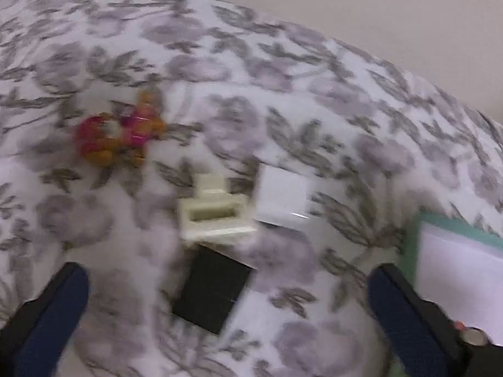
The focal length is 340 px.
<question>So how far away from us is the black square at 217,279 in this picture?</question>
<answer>It's 209 millimeters away.</answer>
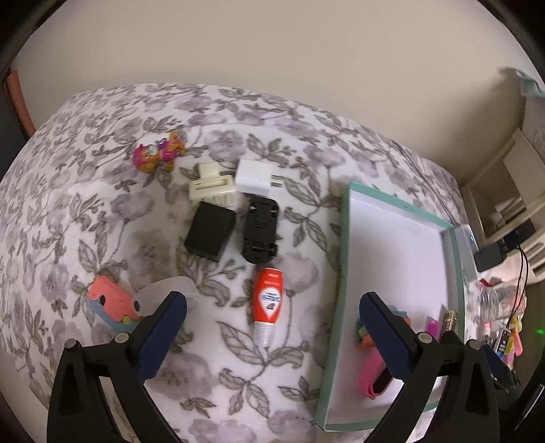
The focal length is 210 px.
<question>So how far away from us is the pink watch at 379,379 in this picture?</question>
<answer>It's 169 millimeters away.</answer>
